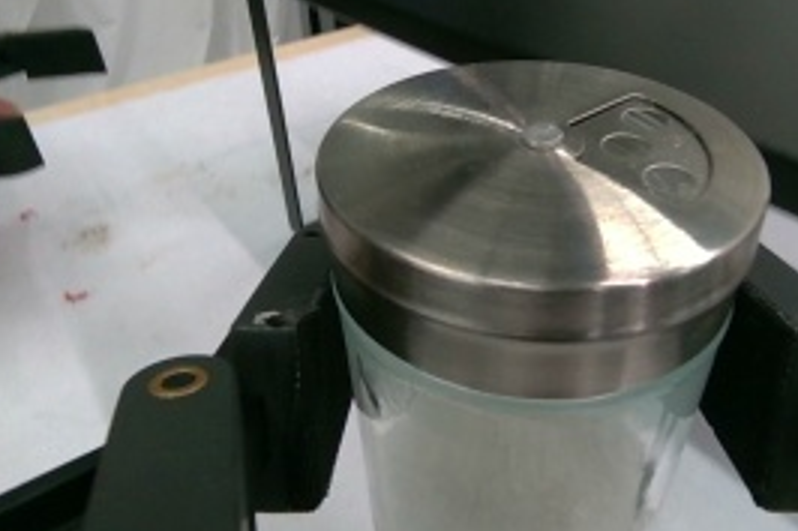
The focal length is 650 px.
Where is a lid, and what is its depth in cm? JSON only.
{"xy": [547, 190], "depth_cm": 6.6}
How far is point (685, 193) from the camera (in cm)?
6.6
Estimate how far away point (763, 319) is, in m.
0.076
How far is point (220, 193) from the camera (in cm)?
40.1
